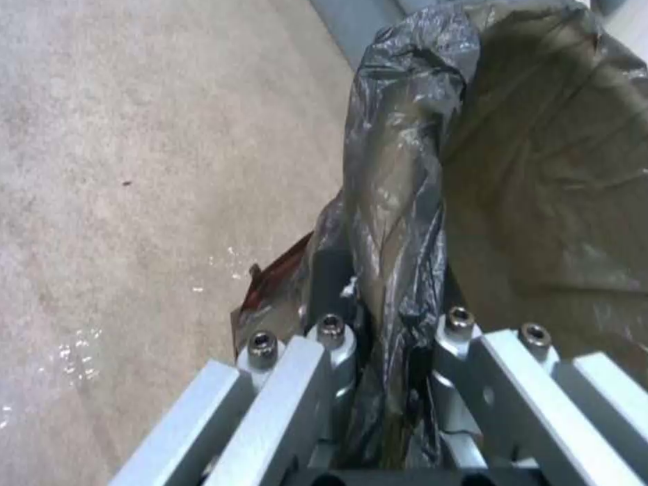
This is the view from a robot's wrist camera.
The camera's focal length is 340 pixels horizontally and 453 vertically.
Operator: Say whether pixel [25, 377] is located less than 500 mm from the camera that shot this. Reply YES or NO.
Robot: YES
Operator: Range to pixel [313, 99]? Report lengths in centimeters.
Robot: 70.2 cm
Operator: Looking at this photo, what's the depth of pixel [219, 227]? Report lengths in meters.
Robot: 0.498 m
